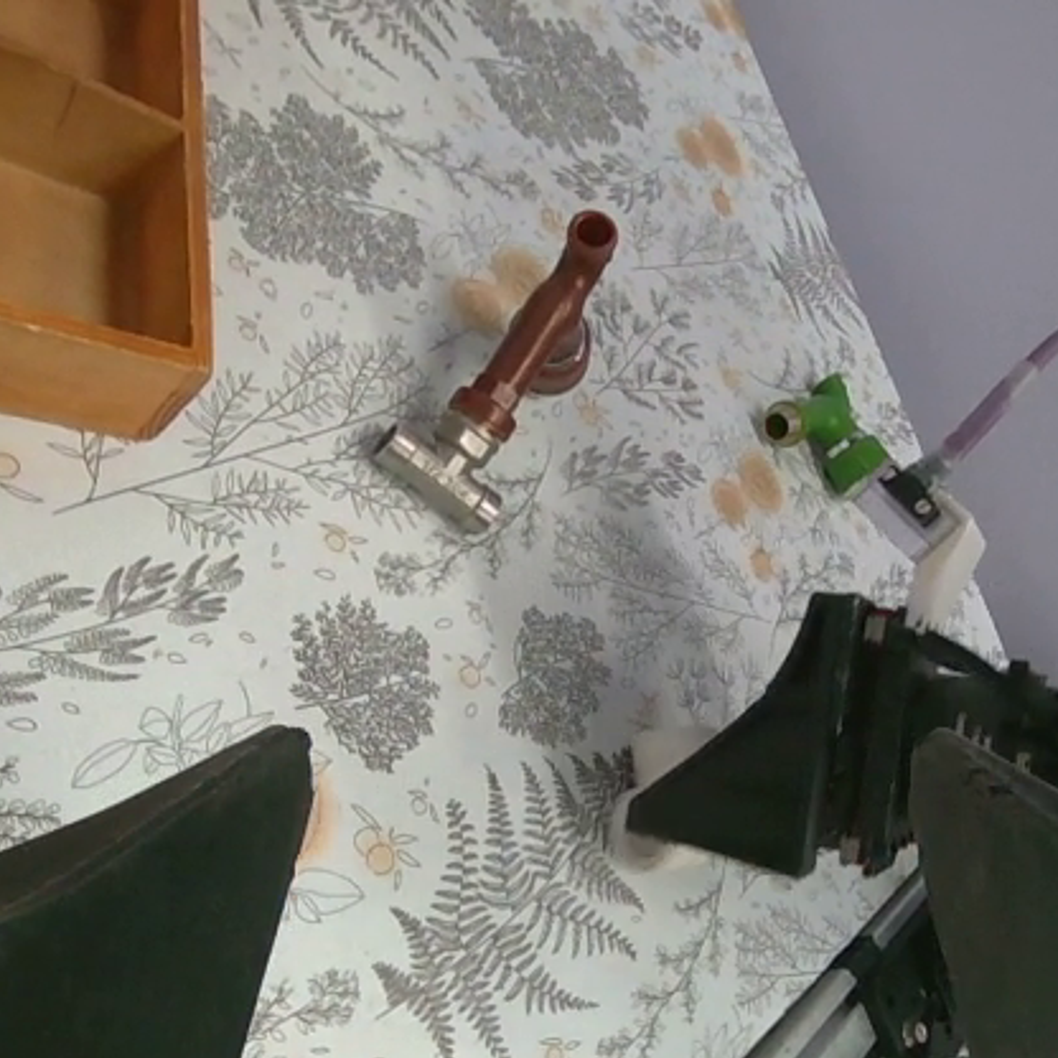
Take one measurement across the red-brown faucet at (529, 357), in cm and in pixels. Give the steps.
Actual size ≈ 12.5 cm
Edge pixels: (425, 497), (616, 242)
Size in pixels = sqrt((616 - 425)^2 + (497 - 242)^2) = 319 px
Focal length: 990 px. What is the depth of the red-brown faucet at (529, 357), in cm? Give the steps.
Distance = focal length * actual size / size in pixels = 990 * 12.5 / 319 = 38.8 cm
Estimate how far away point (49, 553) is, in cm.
28.5
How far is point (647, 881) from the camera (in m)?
0.418
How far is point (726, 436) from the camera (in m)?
0.567
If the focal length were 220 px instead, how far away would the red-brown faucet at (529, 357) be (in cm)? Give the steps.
Distance = focal length * actual size / size in pixels = 220 * 12.5 / 319 = 8.6 cm
